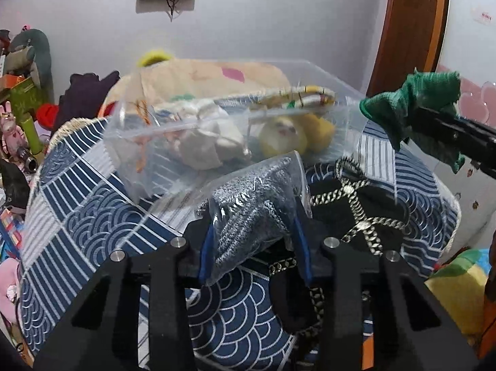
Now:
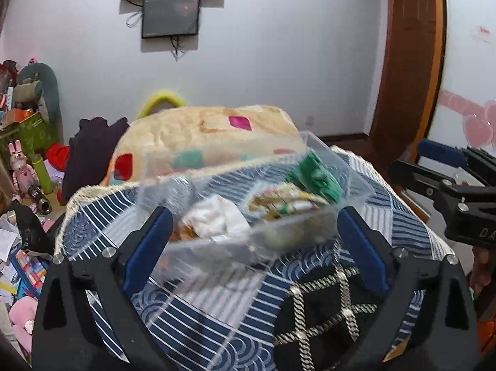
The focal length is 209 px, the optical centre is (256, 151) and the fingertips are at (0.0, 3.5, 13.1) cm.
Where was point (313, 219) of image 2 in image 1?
[319, 121]
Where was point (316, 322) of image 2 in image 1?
[328, 234]
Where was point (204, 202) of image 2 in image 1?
[194, 101]
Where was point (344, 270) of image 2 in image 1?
[350, 183]
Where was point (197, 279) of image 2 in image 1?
[178, 194]
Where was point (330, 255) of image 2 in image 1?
[332, 175]
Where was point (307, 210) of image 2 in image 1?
[315, 104]
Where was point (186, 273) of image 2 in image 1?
[166, 189]
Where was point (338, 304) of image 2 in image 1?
[350, 217]
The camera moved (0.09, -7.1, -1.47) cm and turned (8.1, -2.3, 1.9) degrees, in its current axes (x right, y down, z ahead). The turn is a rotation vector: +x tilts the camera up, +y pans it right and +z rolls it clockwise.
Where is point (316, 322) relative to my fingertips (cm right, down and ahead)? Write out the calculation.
Same point in image 1: (328, 234)
Lens distortion: too large to triangulate
Estimated depth ~ 12.4 cm
Right of the camera ~ 5.0 cm
Down from the camera ~ 14.3 cm
Offset = (right, down, depth) - fingertips = (5.0, 14.3, 12.4) - (0.0, 3.5, 13.1) = (5.0, 10.8, -0.7) cm
Is that point where the fingertips would close? no
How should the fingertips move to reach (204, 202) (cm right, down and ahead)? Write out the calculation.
Same point in image 1: (194, 101)
Lens distortion: small
Corrected for the turn = (194, 101) rotated by (-8.1, 2.3, -1.9) degrees = (203, 134)
Shift in y = 134 - 202 = -68 px
Pixels from centre = 134 - 151 = -17 px
Depth = (focal length * move down - pixels from centre * move ahead) / shift = (209 * (-7.1) - (-17) * (-1.47)) / (-68) = (-1483.9 - 24.99) / (-68) = -1508.89 / (-68) = 22.2 cm
Right of the camera ~ -5.7 cm
Down from the camera ~ 5.7 cm
Offset = (right, down, depth) - fingertips = (-5.7, 5.7, 22.2) - (0.0, 3.5, 13.1) = (-5.7, 2.2, 9.1) cm
Is that point where the fingertips would close? no
